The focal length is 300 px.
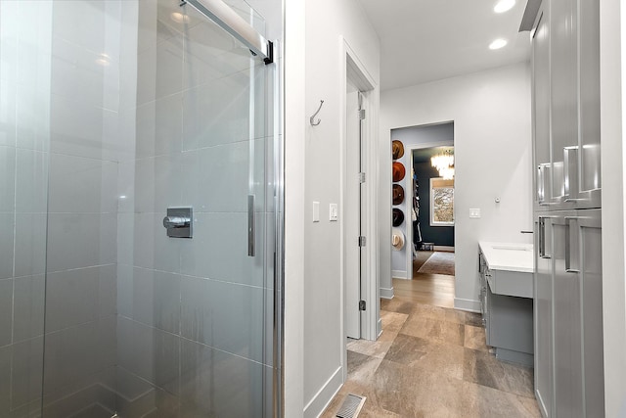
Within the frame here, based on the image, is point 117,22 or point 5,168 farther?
point 117,22

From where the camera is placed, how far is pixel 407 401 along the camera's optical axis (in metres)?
1.83

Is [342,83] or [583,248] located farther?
[342,83]

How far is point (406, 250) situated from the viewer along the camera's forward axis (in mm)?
5020

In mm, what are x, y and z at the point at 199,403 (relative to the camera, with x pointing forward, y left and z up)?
(1465, 563, -962)

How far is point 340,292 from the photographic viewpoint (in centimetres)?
205

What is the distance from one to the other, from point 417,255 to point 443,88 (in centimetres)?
510

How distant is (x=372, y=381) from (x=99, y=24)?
108 inches

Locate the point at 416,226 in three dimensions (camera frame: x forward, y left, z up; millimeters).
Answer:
(8641, -3008, -513)

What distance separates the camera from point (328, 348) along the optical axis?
189 centimetres

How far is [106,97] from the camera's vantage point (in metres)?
1.65

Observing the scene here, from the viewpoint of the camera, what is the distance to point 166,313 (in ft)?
5.22

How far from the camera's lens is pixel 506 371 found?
7.13 ft

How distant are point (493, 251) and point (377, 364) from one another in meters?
1.59

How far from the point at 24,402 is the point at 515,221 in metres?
4.20

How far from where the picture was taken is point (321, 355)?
1.81m

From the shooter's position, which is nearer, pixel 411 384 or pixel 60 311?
pixel 60 311

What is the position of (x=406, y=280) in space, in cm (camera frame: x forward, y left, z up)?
(497, -157, -120)

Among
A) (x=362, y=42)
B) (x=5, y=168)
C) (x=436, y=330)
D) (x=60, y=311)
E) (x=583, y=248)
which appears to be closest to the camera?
(x=583, y=248)

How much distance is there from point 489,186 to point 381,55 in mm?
1978

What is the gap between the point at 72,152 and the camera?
1510 millimetres

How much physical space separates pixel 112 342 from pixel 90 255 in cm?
51

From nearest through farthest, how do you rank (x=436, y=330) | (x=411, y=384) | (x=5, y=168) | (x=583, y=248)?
1. (x=583, y=248)
2. (x=5, y=168)
3. (x=411, y=384)
4. (x=436, y=330)
